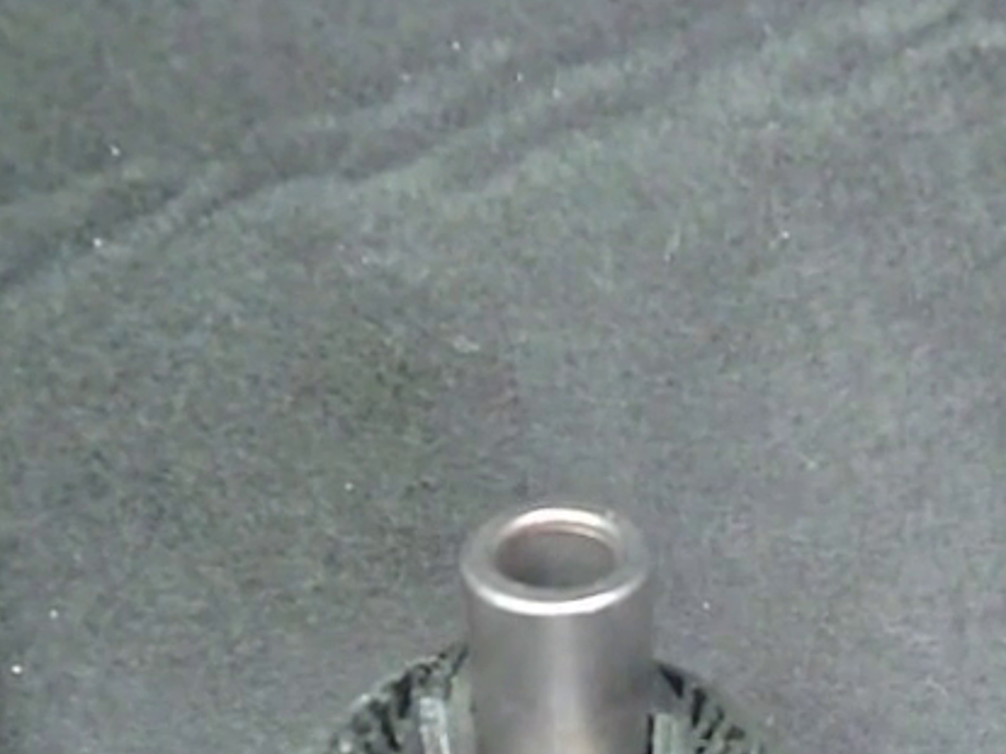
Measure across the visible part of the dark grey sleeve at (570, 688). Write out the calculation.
True span ≈ 2.0 cm
Opposite edges: (473, 697), (664, 680)
Span in the image = sqrt((664 - 473)^2 + (697 - 680)^2) = 192 px
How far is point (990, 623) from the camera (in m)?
0.149
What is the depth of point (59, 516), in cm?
15.4
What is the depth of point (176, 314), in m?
0.143
